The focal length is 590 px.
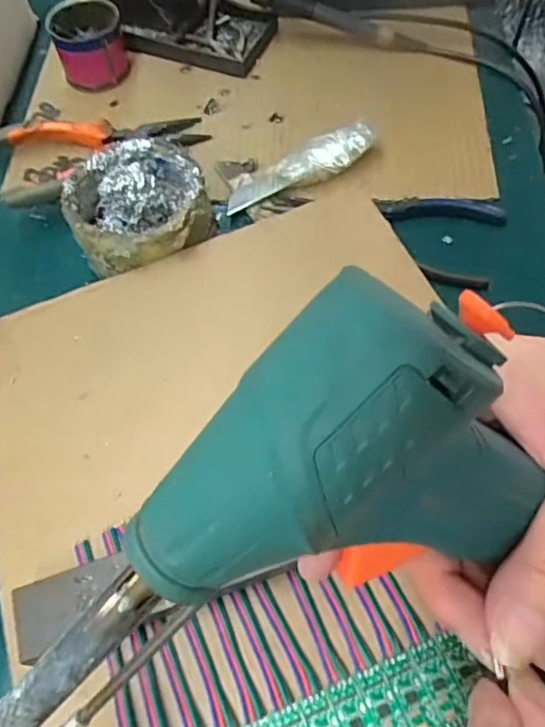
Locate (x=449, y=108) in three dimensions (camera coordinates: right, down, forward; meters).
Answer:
(0.131, -0.190, 0.438)

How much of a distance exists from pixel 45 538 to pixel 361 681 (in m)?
0.154

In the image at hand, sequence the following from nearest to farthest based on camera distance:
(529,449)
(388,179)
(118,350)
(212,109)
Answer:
(529,449), (118,350), (388,179), (212,109)

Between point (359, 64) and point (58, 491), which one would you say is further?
point (359, 64)

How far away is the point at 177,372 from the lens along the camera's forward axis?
1.045 ft

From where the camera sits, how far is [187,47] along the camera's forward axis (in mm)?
485

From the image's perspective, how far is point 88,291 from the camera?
0.342 metres

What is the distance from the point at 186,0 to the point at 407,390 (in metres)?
0.487

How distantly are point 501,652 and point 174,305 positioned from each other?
243mm

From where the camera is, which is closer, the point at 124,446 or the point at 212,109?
the point at 124,446

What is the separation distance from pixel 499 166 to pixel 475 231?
66mm

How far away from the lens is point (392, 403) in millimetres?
116

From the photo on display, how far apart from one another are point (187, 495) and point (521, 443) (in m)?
0.098

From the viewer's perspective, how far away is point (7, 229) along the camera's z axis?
41.5 cm

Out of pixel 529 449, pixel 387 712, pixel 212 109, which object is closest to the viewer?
pixel 529 449

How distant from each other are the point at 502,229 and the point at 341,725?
0.306 metres

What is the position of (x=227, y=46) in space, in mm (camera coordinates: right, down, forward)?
(-38, -262, 484)

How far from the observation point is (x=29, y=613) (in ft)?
0.792

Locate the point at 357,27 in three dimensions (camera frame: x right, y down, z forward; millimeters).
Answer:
(70, -275, 480)

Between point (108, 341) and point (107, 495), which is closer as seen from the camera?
point (107, 495)

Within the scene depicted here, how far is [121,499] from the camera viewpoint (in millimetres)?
281

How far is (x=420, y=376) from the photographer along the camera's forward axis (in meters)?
0.113

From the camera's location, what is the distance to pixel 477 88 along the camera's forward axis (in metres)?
0.448
